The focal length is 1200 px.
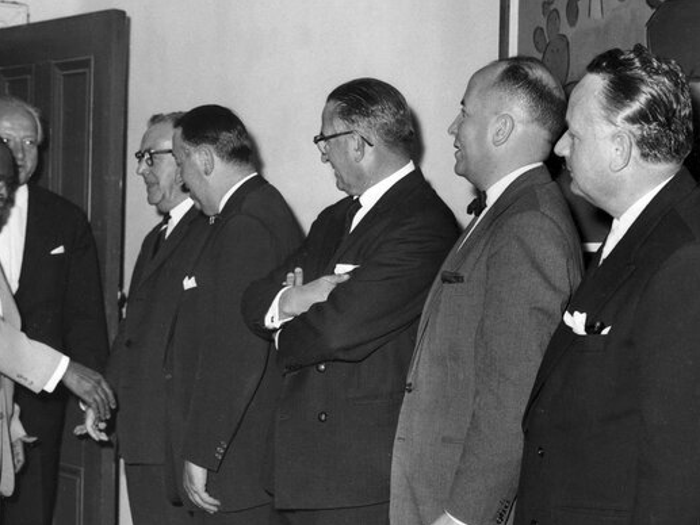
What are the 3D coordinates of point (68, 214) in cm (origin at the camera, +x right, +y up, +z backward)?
(-105, 18, -448)

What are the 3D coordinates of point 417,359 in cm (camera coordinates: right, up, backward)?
(15, -21, -263)

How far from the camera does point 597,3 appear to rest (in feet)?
10.2

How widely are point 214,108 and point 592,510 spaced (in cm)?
202

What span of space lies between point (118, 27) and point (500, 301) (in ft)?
8.85

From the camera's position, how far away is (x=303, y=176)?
4236 millimetres

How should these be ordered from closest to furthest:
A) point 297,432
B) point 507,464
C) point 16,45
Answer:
point 507,464, point 297,432, point 16,45

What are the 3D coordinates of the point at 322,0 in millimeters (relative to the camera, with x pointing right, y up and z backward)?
(-94, 905, -4146)

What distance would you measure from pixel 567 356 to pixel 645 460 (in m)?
0.25

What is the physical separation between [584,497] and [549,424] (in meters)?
0.15

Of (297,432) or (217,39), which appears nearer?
(297,432)

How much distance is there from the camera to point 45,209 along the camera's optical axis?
443cm

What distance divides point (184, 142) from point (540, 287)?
62.3 inches

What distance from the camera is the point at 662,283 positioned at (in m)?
2.03

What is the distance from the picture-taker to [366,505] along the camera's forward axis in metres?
2.94

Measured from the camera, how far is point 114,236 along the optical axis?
471 cm

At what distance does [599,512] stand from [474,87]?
1.01 m

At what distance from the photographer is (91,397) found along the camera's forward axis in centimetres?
384

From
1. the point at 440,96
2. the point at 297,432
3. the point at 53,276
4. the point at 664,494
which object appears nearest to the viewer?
the point at 664,494

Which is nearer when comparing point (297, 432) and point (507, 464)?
point (507, 464)

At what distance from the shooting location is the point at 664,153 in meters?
2.13

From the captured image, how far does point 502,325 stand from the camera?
2418 mm

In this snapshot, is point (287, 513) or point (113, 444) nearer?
point (287, 513)
